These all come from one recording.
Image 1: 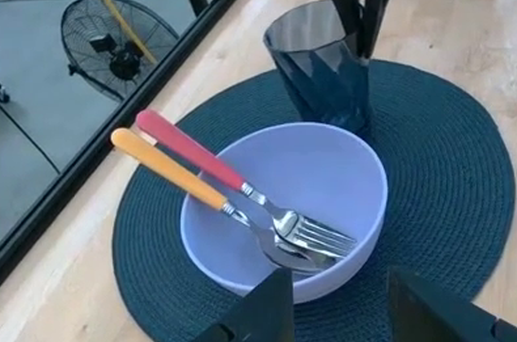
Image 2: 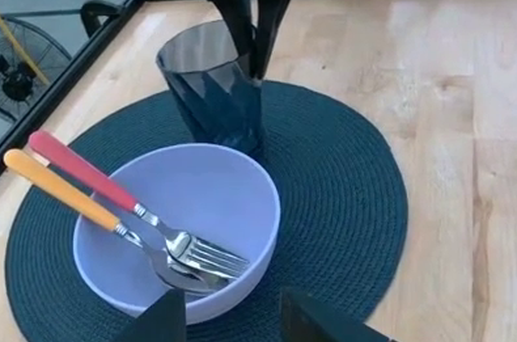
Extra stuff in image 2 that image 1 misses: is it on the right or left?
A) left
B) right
B)

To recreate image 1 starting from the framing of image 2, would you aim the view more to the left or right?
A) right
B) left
B)

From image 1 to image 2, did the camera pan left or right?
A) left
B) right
B)

